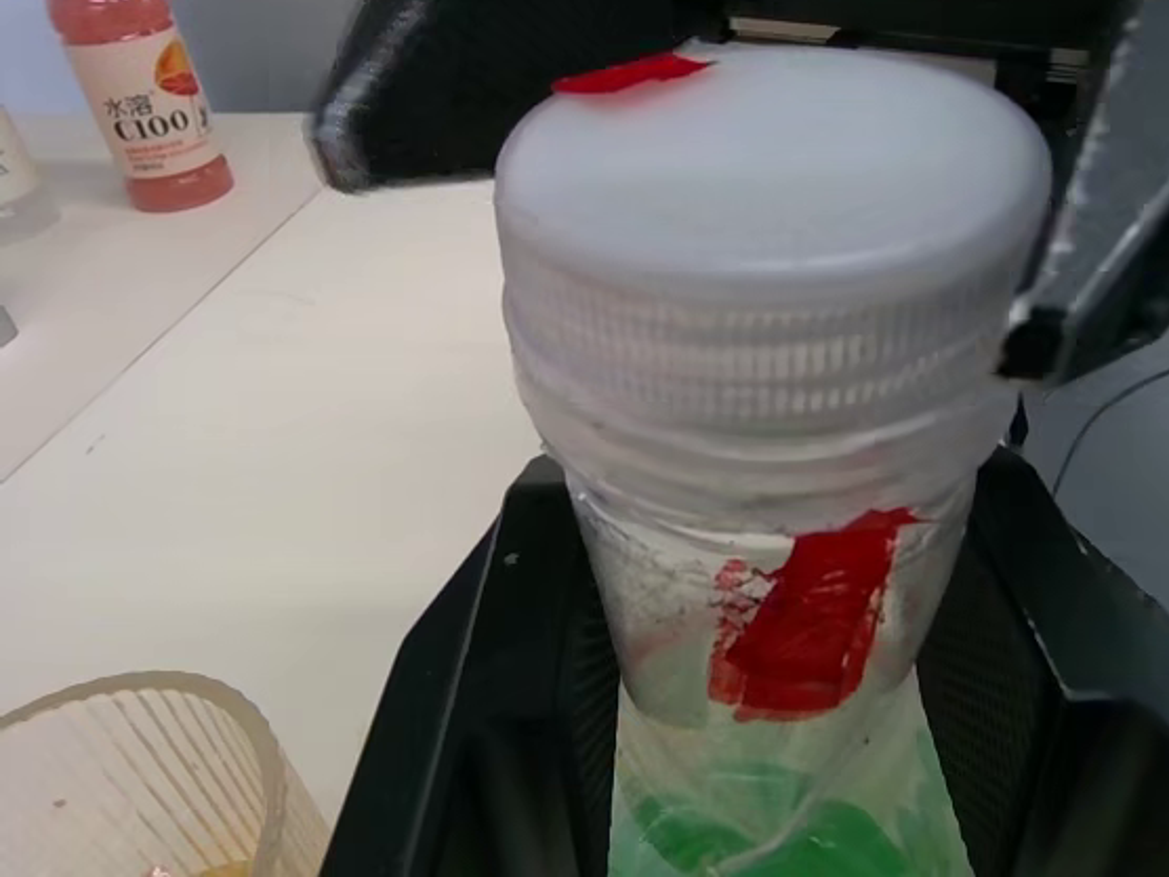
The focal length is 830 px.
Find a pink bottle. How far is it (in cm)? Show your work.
Location: (114, 24)
Edges: (70, 53), (169, 9)
Size in the image = √((169 - 70)² + (53 - 9)²) = 108 px
Physical size ≈ 6.1 cm
Distance = focal length · physical size / size in the image = 830 · 6.1 / 108 = 46.9 cm
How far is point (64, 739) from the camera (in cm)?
14.4
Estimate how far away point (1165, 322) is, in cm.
6.1
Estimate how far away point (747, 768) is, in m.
0.073
